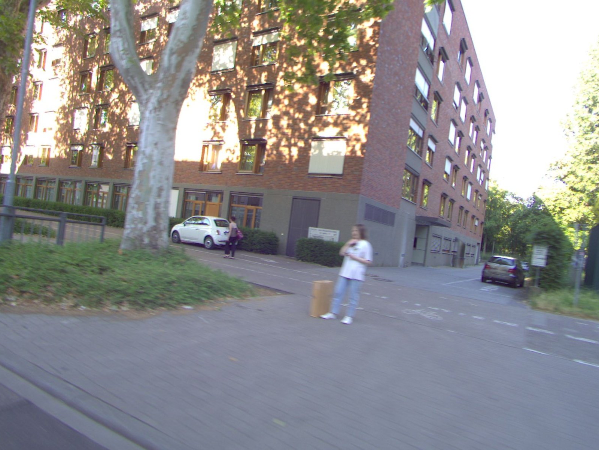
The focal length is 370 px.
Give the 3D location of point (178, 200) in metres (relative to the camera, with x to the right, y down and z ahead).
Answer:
(-7.87, -1.53, 24.53)

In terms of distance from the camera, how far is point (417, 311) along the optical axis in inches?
322

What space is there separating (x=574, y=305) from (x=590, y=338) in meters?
3.71

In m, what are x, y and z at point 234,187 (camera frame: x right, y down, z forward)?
(-3.76, -2.12, 21.86)

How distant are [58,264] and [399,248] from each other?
20.1 metres

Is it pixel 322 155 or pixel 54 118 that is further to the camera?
pixel 54 118

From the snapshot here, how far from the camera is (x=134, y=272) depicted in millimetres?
6166

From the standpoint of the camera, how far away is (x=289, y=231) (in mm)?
19450

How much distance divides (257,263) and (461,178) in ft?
96.4

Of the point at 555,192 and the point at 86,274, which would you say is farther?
the point at 555,192

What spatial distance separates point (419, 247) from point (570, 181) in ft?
127

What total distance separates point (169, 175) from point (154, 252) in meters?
1.54

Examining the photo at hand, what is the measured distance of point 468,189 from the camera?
40350 mm

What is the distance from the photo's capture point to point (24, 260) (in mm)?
5399

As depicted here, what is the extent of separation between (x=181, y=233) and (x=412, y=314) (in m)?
13.4

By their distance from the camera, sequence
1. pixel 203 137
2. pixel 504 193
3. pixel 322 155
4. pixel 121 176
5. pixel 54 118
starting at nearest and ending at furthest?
1. pixel 322 155
2. pixel 203 137
3. pixel 121 176
4. pixel 54 118
5. pixel 504 193

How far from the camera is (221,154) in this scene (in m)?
22.6

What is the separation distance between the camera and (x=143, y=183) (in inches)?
295

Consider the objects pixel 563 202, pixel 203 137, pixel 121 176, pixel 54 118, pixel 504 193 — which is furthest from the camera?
pixel 504 193

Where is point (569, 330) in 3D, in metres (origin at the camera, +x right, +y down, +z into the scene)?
(5.97, 2.25, 7.86)

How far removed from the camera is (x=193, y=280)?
6393 mm

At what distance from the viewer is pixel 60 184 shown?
3393 cm

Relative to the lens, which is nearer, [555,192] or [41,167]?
[41,167]
